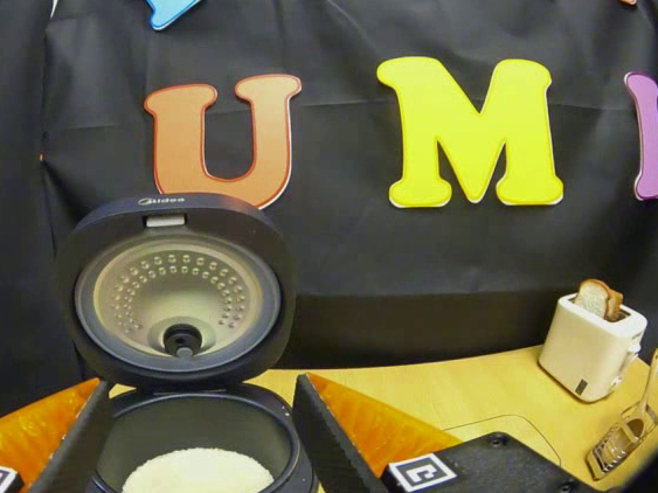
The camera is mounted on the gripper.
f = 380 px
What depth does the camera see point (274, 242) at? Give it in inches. 12.0in
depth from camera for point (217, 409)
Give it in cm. 35.1cm
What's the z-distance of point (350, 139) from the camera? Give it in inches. 24.5in
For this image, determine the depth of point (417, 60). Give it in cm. 56.6cm
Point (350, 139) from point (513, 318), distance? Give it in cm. 50.6cm
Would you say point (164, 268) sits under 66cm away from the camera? yep
